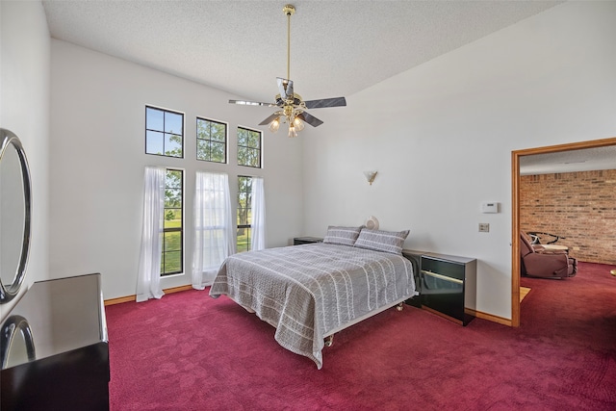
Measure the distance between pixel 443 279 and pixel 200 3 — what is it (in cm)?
411

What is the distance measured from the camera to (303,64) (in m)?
3.75

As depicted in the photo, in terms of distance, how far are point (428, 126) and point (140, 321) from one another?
459 cm

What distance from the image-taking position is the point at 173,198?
4199mm

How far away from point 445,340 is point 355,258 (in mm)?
1228

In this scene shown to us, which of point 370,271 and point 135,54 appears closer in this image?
point 370,271

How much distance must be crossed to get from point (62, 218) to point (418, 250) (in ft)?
15.7

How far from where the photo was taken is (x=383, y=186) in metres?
4.35

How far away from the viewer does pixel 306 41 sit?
10.6 ft

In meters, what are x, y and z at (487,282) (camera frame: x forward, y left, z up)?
(3.22, -2.22, -0.95)

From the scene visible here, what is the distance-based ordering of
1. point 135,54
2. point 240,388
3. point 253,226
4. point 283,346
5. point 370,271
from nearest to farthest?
1. point 240,388
2. point 283,346
3. point 370,271
4. point 135,54
5. point 253,226

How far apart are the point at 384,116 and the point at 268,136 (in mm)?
2299

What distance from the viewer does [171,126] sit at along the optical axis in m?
4.21

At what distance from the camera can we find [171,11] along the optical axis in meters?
2.71

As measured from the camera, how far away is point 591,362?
225 centimetres

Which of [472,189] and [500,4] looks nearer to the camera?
[500,4]

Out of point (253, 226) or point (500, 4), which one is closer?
point (500, 4)

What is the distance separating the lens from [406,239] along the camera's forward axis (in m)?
4.02

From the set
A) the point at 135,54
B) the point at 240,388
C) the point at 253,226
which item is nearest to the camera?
the point at 240,388

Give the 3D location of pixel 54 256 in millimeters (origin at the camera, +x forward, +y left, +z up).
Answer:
(3213, 3133, -630)

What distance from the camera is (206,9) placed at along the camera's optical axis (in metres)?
2.69

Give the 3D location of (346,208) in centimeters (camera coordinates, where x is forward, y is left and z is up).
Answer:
(496, -73, -6)

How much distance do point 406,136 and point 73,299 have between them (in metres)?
4.24
